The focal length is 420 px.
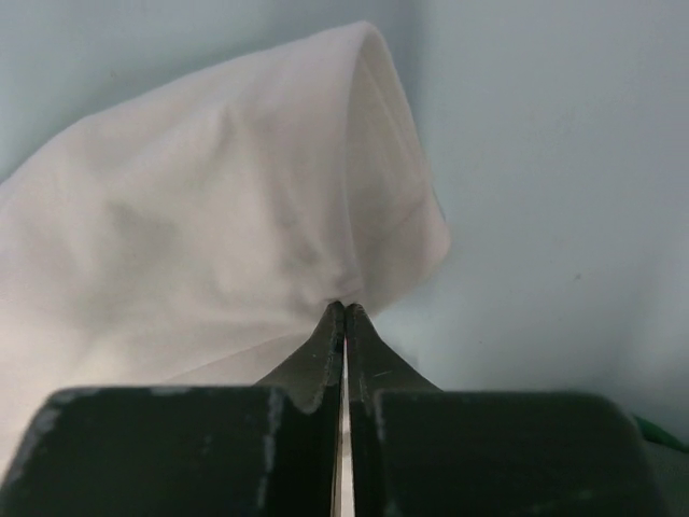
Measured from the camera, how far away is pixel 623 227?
133 mm

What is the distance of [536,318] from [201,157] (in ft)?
0.420

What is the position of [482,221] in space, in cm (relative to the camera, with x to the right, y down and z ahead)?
(4.2, -1.3, 13.4)

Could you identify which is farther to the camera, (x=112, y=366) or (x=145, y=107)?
(x=112, y=366)

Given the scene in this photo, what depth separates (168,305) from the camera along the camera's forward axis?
147 mm

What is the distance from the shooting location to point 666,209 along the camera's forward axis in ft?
0.422

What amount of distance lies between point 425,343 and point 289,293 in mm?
60

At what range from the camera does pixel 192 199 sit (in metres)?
0.126

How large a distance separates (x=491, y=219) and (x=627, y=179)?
0.132ft

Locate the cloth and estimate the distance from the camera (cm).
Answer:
(215, 215), 12.9 cm

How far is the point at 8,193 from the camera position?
0.416ft

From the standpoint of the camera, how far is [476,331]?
16.2 cm

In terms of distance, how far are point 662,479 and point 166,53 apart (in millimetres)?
223

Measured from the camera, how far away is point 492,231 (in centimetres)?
13.6

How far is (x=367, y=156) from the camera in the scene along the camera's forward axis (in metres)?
0.121

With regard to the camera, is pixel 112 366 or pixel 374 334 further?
pixel 112 366

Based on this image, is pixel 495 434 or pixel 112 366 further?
pixel 112 366

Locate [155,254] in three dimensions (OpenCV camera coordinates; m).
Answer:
(-0.063, -0.002, 0.137)
